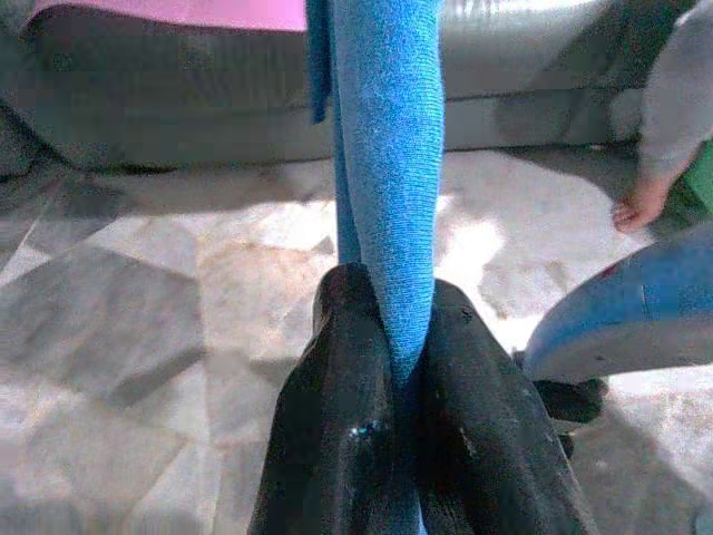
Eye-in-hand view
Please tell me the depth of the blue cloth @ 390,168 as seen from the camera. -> 7.0 centimetres
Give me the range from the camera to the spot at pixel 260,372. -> 87.6 centimetres
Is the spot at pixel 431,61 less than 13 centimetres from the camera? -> Yes
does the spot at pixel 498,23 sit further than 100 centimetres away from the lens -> No
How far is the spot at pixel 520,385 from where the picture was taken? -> 6.2 centimetres
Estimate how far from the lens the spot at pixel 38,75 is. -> 88.5 centimetres
